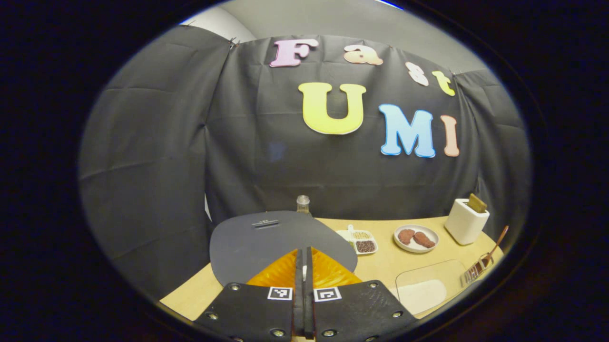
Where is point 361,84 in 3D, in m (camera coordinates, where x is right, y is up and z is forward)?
(0.324, 0.559, 0.673)

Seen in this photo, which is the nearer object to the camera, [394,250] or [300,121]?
[394,250]

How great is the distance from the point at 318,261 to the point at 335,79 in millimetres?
894

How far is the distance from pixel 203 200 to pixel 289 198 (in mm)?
510

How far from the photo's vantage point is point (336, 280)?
0.260 ft

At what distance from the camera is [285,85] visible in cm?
70.2

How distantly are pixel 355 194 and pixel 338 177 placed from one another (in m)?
0.140

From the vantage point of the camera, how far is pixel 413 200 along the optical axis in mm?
719

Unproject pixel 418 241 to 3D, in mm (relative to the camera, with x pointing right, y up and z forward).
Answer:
(455, -315, 414)

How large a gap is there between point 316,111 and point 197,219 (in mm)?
931

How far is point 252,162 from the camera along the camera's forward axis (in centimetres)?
76.0

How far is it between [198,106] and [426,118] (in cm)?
135.9

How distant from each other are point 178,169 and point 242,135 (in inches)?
16.16

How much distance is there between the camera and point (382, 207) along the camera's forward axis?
0.748 m

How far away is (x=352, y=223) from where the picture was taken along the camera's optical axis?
64.6 cm

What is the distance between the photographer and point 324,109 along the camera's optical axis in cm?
69.0

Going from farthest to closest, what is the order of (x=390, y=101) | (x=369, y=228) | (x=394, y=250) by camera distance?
(x=390, y=101), (x=369, y=228), (x=394, y=250)

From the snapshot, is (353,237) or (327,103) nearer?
(353,237)

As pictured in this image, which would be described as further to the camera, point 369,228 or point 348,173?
point 348,173

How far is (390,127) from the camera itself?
0.686 m

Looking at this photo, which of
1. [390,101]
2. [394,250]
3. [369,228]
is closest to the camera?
[394,250]

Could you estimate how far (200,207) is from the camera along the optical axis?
70.6 cm

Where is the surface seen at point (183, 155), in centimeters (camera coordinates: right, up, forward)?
(-63.0, 9.8, 61.0)
